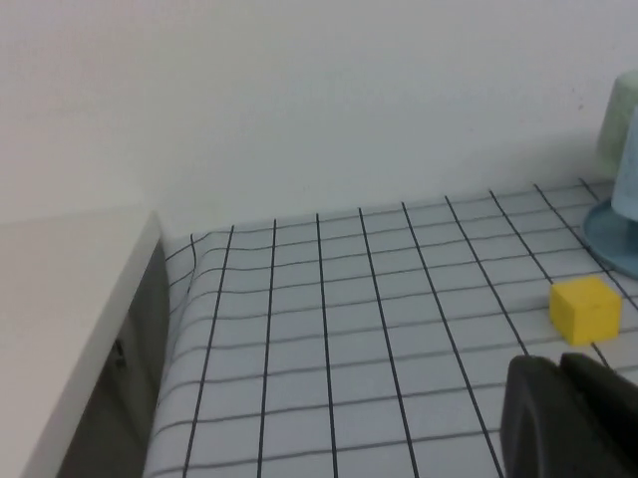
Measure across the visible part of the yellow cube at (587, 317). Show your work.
Physical span ≈ 5.3 cm
Edges: (581, 278), (591, 343)
Apparent span = √((591 − 581)² + (343 − 278)²) = 66 px
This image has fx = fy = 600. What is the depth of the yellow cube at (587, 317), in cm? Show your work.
Depth = focal length × physical span / apparent span = 600 × 5.3 / 66 = 48.2 cm
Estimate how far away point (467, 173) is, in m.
0.750
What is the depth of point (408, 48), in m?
0.665
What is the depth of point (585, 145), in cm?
74.1
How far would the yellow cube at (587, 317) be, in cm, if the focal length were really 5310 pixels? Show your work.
Depth = focal length × physical span / apparent span = 5310 × 5.3 / 66 = 426.4 cm
